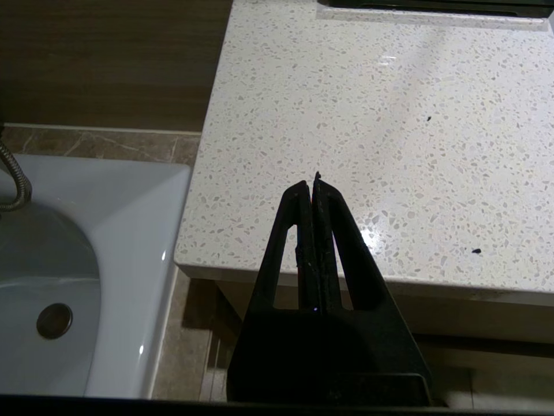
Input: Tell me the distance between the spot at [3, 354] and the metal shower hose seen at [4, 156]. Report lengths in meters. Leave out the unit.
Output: 0.349
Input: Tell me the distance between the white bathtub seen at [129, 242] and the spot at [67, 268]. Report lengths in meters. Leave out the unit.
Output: 0.232
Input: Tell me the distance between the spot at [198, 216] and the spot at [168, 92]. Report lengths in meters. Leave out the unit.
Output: 0.346
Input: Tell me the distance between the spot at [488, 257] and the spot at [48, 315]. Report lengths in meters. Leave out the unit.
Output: 0.693
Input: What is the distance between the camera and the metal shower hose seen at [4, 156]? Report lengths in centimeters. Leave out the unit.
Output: 50.4
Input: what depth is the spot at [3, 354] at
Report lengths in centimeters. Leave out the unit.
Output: 62.2
